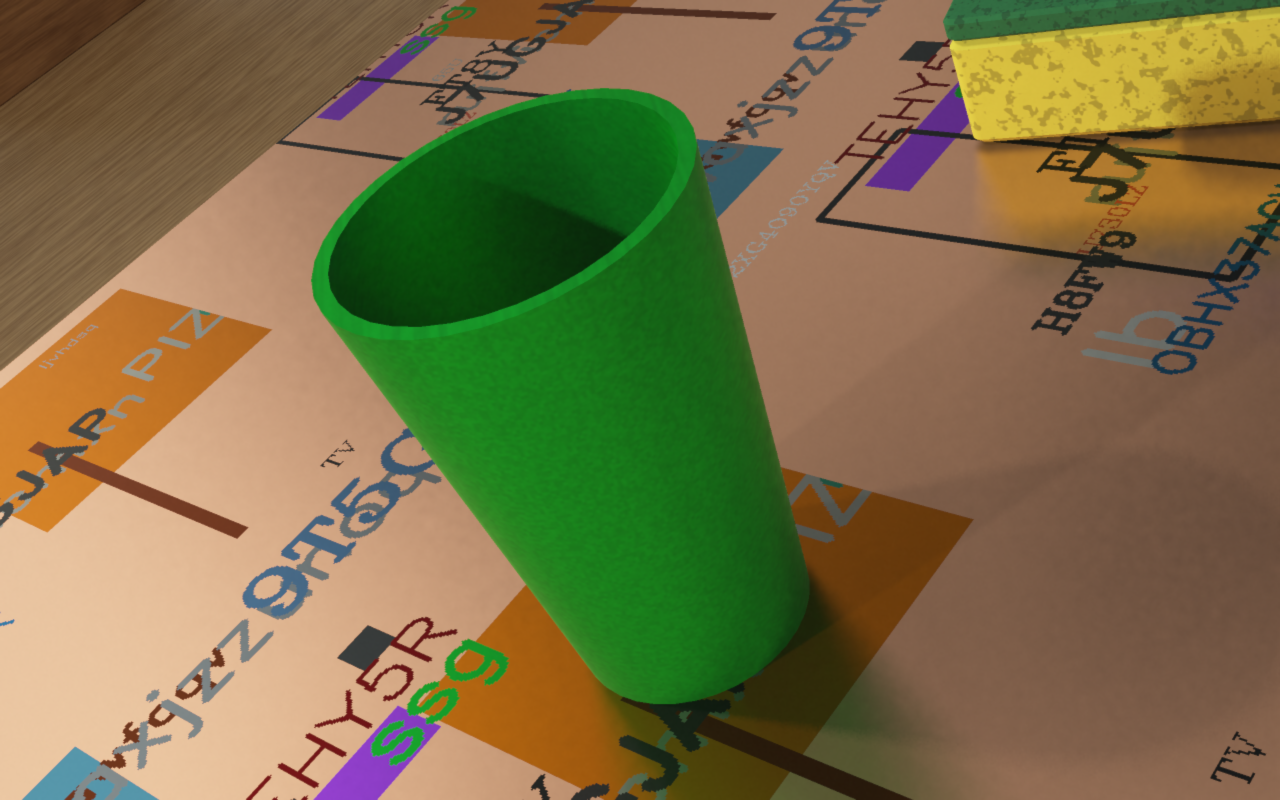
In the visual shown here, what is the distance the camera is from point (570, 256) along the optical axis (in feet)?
1.005

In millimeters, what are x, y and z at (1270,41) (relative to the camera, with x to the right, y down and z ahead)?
(138, -78, 364)

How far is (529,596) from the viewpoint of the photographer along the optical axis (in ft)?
1.131

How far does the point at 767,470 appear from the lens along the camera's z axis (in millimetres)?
292

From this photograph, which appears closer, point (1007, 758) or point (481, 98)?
point (1007, 758)

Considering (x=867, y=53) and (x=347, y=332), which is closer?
(x=347, y=332)

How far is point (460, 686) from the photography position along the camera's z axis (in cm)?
33.2

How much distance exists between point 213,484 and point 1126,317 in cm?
22.3

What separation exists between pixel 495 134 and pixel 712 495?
0.075 metres

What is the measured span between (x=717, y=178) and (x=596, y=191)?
0.499 ft

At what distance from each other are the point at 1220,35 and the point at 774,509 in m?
0.161

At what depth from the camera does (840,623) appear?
1.014 feet

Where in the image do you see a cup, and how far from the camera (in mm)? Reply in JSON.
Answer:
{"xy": [583, 379], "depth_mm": 252}

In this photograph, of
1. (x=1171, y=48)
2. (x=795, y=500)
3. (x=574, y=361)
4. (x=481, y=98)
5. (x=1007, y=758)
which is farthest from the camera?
(x=481, y=98)

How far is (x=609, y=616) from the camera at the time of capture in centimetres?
29.1

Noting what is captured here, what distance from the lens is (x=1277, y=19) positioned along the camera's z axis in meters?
0.360

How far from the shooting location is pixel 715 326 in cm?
26.6

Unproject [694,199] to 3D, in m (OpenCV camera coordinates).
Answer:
(0.008, -0.031, 0.256)
